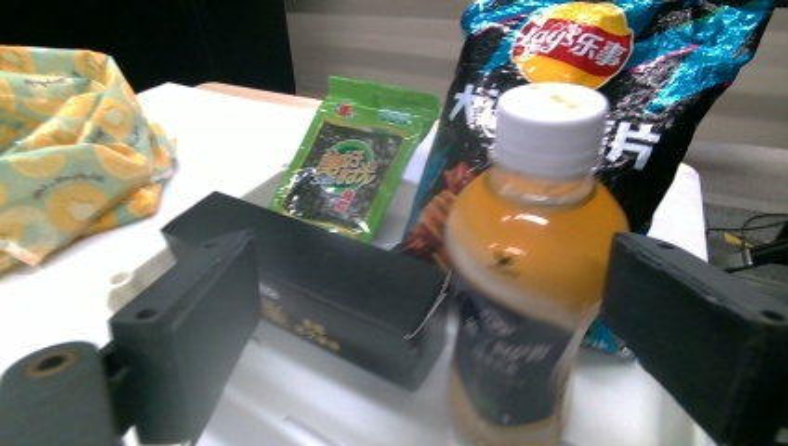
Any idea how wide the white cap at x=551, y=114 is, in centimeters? Approximately 2.9 cm.
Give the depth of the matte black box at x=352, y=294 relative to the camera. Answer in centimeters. 20.9 cm or so.
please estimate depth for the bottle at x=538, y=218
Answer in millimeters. Estimated at 124 mm.
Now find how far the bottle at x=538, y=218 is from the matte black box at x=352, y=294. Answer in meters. Straight line: 0.114 m.
